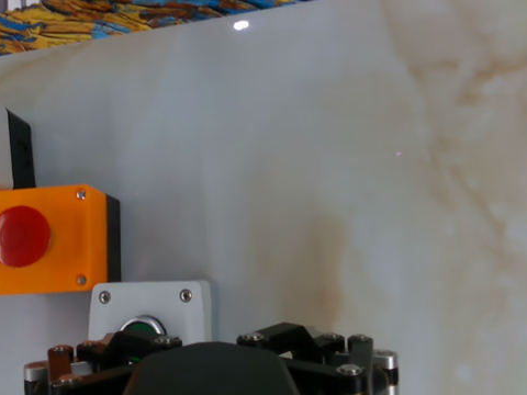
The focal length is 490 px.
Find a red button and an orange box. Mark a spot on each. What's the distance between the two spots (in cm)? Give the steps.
Red button: at (19, 232), depth: about 32.0 cm
Orange box: at (51, 229), depth: about 33.7 cm
Difference across the image: about 1.5 cm
Depth difference = 33.7 - 32.0 = 1.7 cm
Total distance = sqrt(difference across the image^2 + depth difference^2) = sqrt(1.5^2 + 1.7^2) = 2.3 cm
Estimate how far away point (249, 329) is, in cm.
37.3
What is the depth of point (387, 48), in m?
0.388
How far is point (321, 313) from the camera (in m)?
0.366
